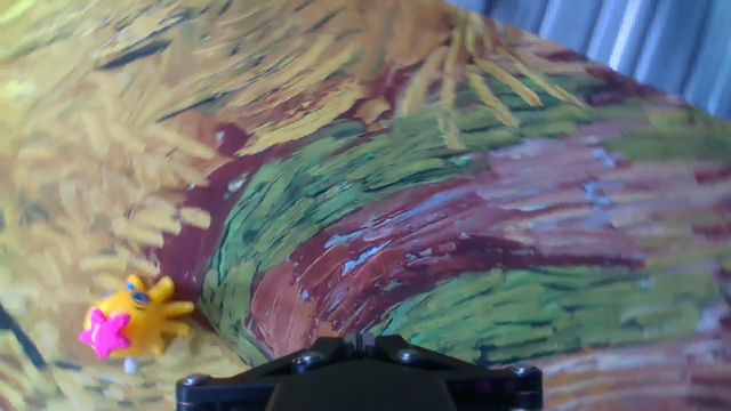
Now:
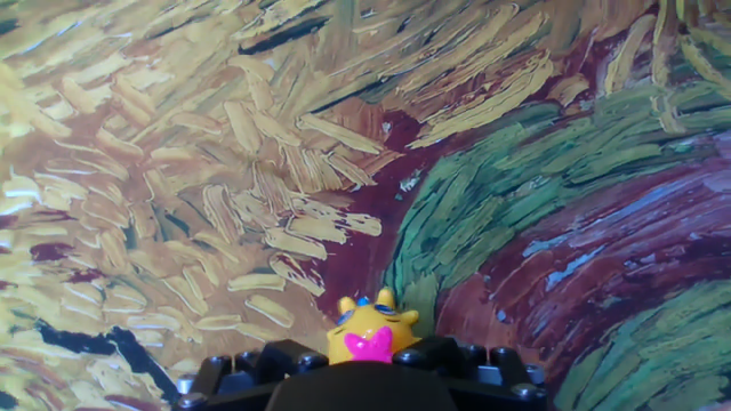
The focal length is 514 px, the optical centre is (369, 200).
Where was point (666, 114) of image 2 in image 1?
[450, 133]
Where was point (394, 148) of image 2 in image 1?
[225, 155]
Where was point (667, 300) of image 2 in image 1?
[438, 286]
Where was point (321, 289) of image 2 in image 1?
[157, 270]
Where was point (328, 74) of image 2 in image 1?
[170, 89]
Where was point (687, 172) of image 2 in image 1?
[463, 183]
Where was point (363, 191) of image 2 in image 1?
[196, 190]
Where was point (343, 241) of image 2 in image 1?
[177, 231]
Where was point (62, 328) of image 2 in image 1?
out of view
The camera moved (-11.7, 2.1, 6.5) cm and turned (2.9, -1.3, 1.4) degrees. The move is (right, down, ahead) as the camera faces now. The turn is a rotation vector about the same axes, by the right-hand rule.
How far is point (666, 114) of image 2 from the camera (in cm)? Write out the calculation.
Match in image 1: (450, 133)
Lens distortion: small
With the camera's turn undone = (450, 133) rotated by (-2.9, 1.3, -1.4) degrees = (460, 157)
Shift in x = 460 − 666 = -206 px
Pixels from centre = 460 − 369 = 91 px
Depth = (focal length × move right − pixels from centre × move ahead) / shift = (514 × (-11.7) − 91 × 6.5) / (-206) = (-6013.8 − 591.5) / (-206) = -6605.3 / (-206) = 32.1 cm
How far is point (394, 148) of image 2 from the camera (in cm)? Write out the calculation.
Match in image 1: (225, 155)
Lens distortion: small
With the camera's turn undone = (225, 155) rotated by (-2.9, 1.3, -1.4) degrees = (237, 185)
Shift in x = 237 − 394 = -157 px
Pixels from centre = 237 − 369 = -132 px
Depth = (focal length × move right − pixels from centre × move ahead) / shift = (514 × (-11.7) − (-132) × 6.5) / (-157) = (-6013.8 − (-858)) / (-157) = -5155.8 / (-157) = 32.8 cm
